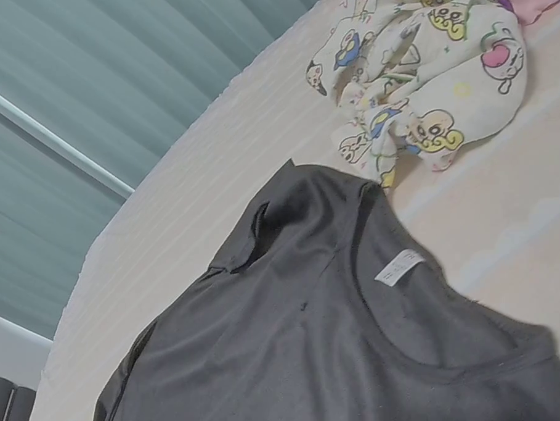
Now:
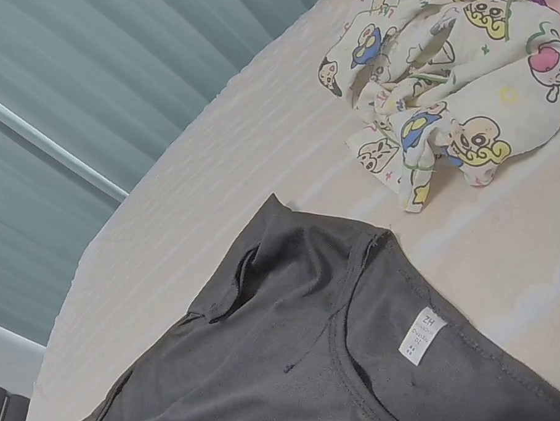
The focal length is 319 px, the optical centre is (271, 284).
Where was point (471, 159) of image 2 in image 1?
[427, 147]
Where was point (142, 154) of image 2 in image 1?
[147, 151]
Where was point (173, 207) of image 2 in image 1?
[176, 200]
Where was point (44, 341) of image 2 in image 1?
[51, 334]
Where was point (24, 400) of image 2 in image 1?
[30, 392]
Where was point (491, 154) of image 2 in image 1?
[446, 141]
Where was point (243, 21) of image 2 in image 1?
[245, 22]
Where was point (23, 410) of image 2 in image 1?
[29, 402]
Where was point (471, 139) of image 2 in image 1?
[428, 130]
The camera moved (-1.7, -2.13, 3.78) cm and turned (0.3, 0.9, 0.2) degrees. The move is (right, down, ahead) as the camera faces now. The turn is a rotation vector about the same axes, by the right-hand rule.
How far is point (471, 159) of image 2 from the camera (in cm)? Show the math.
Same point in image 1: (427, 147)
Lens distortion: too large to triangulate
Depth ≈ 18.2 cm
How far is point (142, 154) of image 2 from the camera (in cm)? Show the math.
Same point in image 1: (147, 151)
Lens distortion: too large to triangulate
Depth ≈ 146.9 cm
